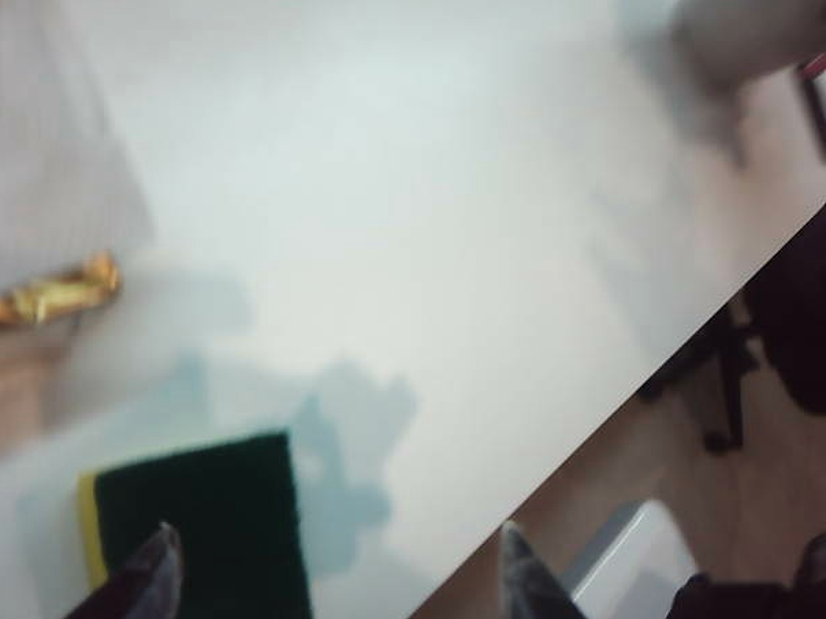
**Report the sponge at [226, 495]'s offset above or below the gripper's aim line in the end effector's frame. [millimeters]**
82 down

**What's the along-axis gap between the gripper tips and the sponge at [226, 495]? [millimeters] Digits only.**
91

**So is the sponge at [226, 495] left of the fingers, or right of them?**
left

